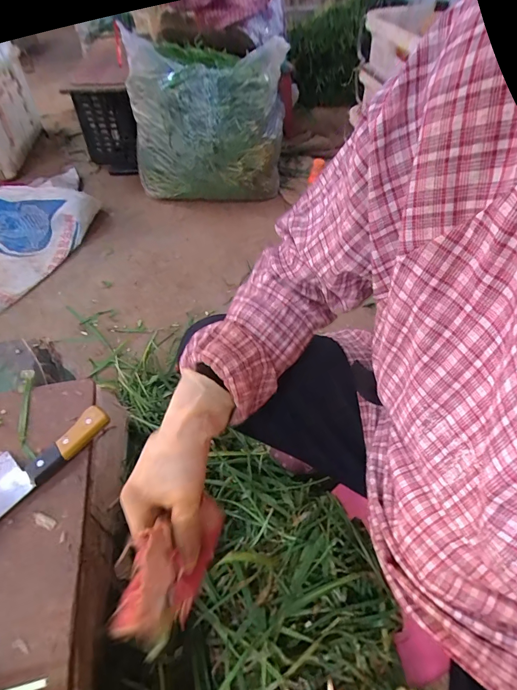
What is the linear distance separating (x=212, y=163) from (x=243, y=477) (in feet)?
3.532

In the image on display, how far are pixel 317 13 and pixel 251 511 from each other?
2393 millimetres

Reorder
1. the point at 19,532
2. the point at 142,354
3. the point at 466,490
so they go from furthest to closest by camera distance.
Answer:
the point at 142,354 → the point at 19,532 → the point at 466,490

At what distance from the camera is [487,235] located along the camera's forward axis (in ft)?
0.661

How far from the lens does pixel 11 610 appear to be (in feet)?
1.089

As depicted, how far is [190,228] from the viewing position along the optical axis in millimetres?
1300

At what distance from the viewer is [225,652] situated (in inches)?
18.35

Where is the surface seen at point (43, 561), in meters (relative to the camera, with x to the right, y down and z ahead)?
(-0.213, 0.213, 0.356)

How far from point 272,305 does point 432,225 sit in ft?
0.578

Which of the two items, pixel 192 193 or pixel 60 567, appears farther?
pixel 192 193

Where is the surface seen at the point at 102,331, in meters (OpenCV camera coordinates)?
(-0.448, -0.039, 1.034)

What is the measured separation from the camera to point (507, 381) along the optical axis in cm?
18.1

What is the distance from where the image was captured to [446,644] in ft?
0.961

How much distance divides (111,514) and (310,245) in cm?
54.0

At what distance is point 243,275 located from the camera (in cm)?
114.4

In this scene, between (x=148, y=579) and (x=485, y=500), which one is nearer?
(x=485, y=500)

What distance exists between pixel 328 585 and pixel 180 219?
1203 millimetres

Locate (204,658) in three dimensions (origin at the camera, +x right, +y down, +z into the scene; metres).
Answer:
(-0.071, 0.411, 0.473)

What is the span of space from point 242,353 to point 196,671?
433 mm

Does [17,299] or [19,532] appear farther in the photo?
[17,299]

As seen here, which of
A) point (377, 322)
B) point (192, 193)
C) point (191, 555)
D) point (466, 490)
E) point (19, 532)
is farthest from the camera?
point (192, 193)

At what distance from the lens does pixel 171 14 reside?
1387 millimetres

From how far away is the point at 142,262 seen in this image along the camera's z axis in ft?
3.829
